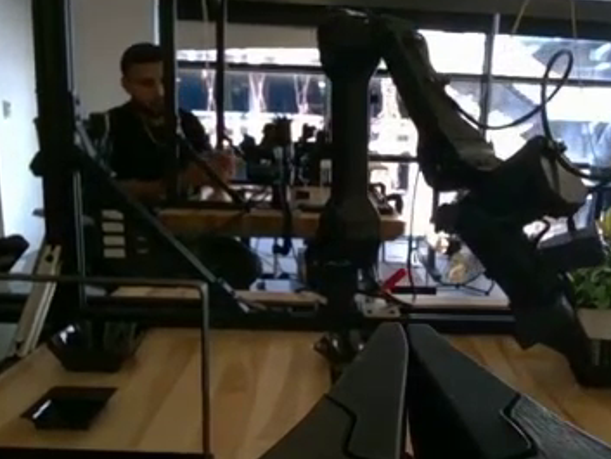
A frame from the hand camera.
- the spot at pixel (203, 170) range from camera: 1.899 m
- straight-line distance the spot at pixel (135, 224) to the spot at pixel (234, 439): 0.385 m
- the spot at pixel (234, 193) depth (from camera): 1.862 m
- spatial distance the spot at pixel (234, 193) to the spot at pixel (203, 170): 0.133 m
